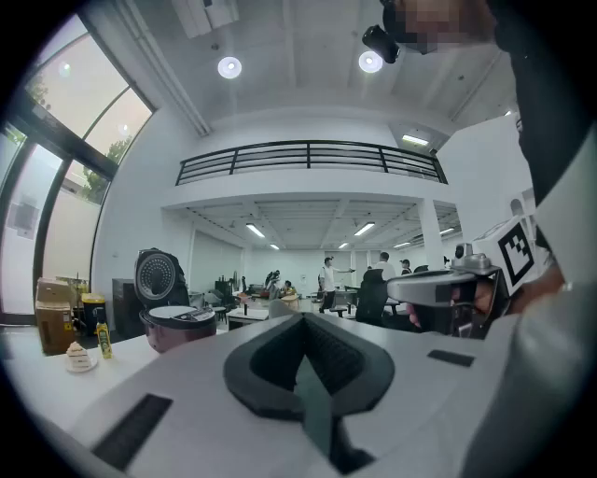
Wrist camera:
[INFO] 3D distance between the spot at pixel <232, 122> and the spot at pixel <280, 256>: 5.5 m
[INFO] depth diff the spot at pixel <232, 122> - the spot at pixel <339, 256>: -4.1 m
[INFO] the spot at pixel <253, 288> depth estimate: 6.4 m
